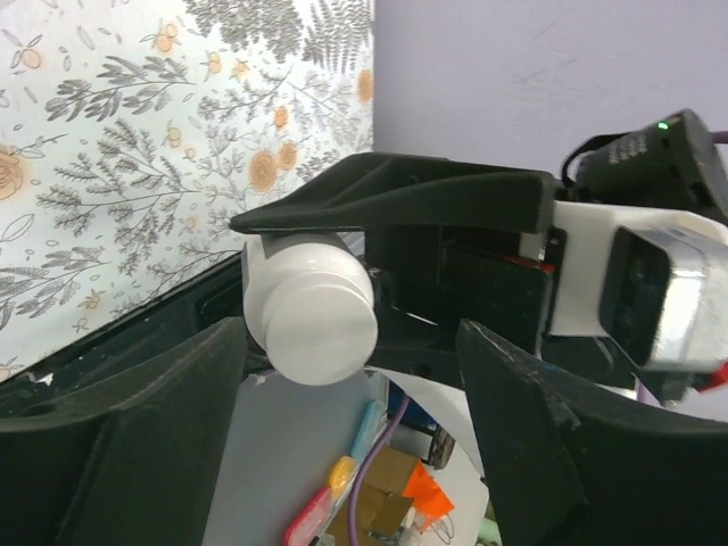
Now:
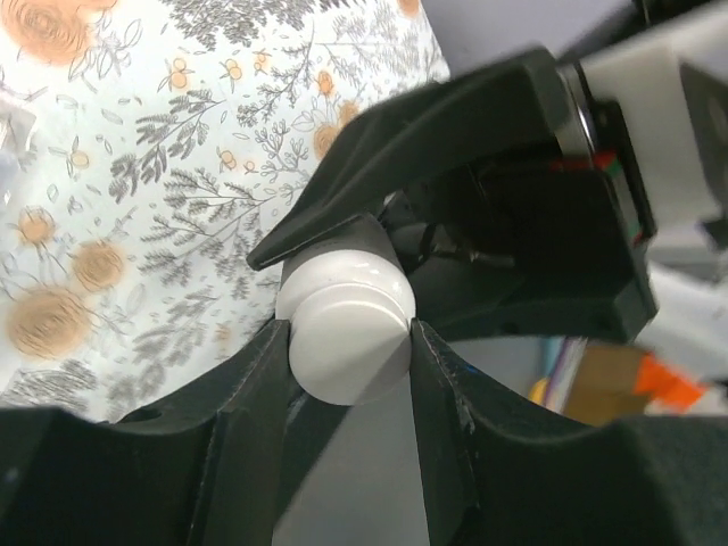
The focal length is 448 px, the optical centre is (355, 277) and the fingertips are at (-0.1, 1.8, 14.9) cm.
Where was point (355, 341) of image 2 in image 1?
[336, 323]
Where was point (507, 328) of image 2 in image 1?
[422, 368]
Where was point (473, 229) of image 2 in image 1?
[405, 285]
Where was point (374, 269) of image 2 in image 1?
[357, 272]
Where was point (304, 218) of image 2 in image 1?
[306, 209]
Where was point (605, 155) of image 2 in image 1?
[548, 265]
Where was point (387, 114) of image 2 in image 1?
[397, 164]
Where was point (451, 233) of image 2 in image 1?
[383, 281]
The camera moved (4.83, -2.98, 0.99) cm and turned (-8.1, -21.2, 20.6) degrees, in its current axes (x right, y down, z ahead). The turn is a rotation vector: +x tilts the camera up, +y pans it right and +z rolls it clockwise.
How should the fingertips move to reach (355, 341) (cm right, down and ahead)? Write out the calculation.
In image 1: (336, 323)
Lens distortion: small
With the camera's turn undone = (336, 323) rotated by (8.1, 21.2, -20.6) degrees = (511, 234)
Disparity in x = 511 - 355 = 156 px
Pixels from centre = 511 - 355 = 156 px
Depth = (focal length * move right - pixels from centre * move ahead) / disparity = (448 * 4.83 - 156 * 0.99) / 156 = (2163.84 - 154.44) / 156 = 2009.4 / 156 = 12.9 cm
Right of the camera = (x - centre x) * depth / focal length = (355 - 355) * 12.9 / 448 = 0.0 cm
Down from the camera = (y - centre y) * depth / focal length = (341 - 277) * 12.9 / 448 = 1.8 cm
From the fingertips = (right, down, depth) - fingertips = (0.0, 1.8, 12.9) - (-0.1, 1.8, 14.9) = (0.1, 0.0, -2.0) cm
Is that point where the fingertips would close? maybe
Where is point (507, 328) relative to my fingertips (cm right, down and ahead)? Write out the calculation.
In image 1: (422, 368)
Lens distortion: small
With the camera's turn undone = (422, 368) rotated by (8.1, 21.2, -20.6) degrees = (626, 247)
Disparity in x = 626 - 507 = 119 px
Pixels from centre = 626 - 355 = 271 px
Depth = (focal length * move right - pixels from centre * move ahead) / disparity = (448 * 4.83 - 271 * 0.99) / 119 = (2163.84 - 268.29) / 119 = 1895.55 / 119 = 15.9 cm
Right of the camera = (x - centre x) * depth / focal length = (507 - 355) * 15.9 / 448 = 5.4 cm
Down from the camera = (y - centre y) * depth / focal length = (328 - 277) * 15.9 / 448 = 1.8 cm
From the fingertips = (right, down, depth) - fingertips = (5.4, 1.8, 15.9) - (-0.1, 1.8, 14.9) = (5.5, 0.0, 1.0) cm
Is that point where the fingertips would close? no
